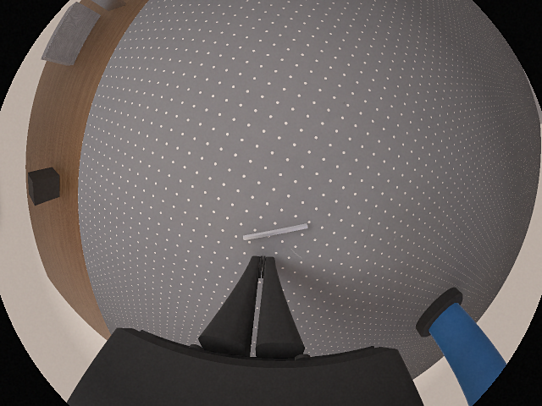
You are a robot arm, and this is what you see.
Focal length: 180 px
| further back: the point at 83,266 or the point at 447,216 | point at 83,266 |
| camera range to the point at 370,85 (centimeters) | 9.0 |
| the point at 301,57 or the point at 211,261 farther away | point at 211,261 |
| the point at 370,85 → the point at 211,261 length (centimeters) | 17.5 |
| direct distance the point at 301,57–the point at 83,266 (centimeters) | 265.4 |
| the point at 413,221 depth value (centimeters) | 11.5 |
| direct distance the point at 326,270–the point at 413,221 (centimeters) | 8.5 |
